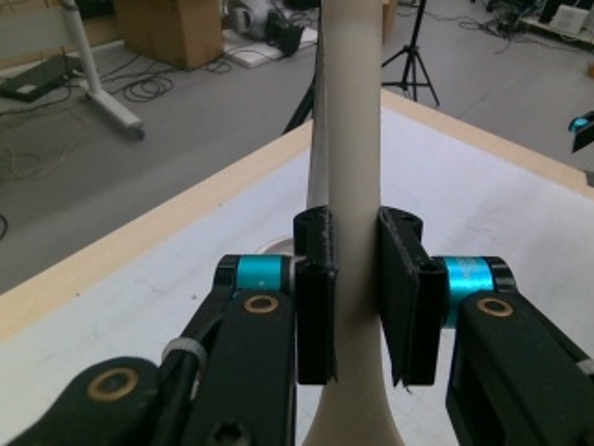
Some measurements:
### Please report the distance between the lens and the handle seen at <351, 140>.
The depth is 9.9 centimeters.

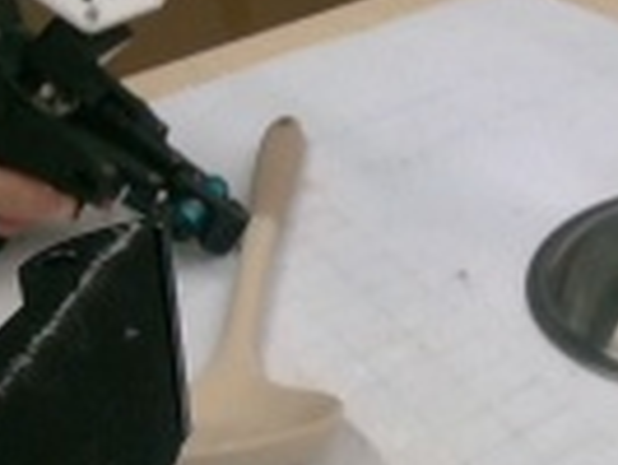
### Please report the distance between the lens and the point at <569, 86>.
The depth is 59.6 centimeters.

